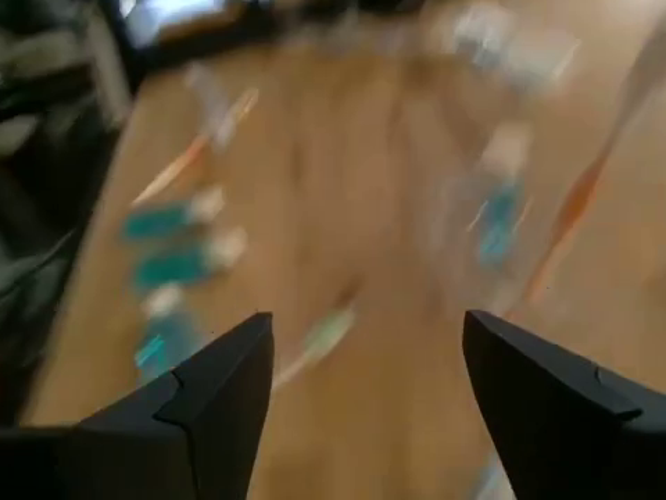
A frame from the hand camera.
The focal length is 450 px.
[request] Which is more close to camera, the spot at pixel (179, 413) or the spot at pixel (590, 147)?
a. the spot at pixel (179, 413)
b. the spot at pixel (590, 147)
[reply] a
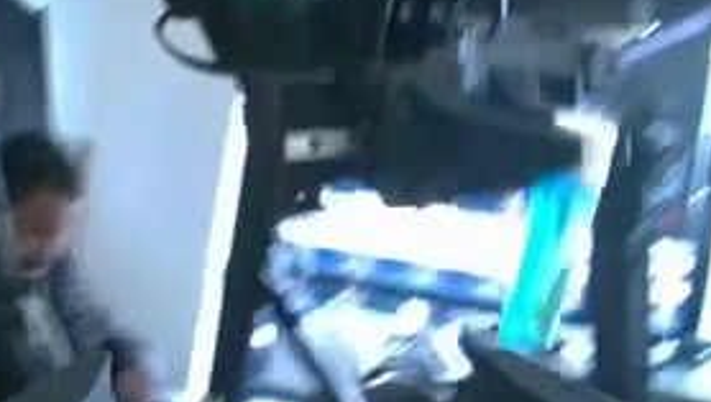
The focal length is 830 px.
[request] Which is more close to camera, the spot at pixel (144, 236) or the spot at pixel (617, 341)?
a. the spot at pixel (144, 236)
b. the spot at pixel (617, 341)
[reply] b
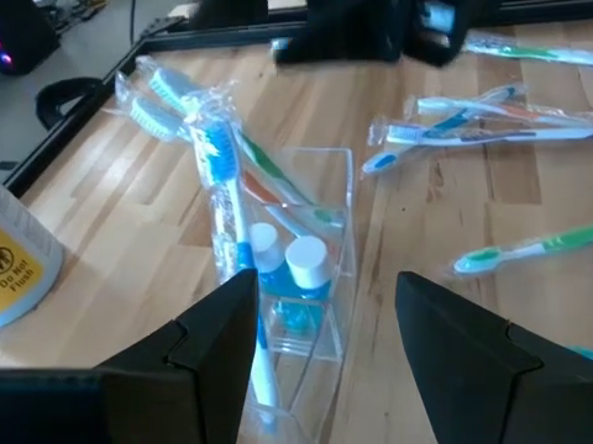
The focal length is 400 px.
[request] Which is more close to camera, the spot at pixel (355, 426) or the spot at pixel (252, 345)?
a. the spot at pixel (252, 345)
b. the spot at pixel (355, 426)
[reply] a
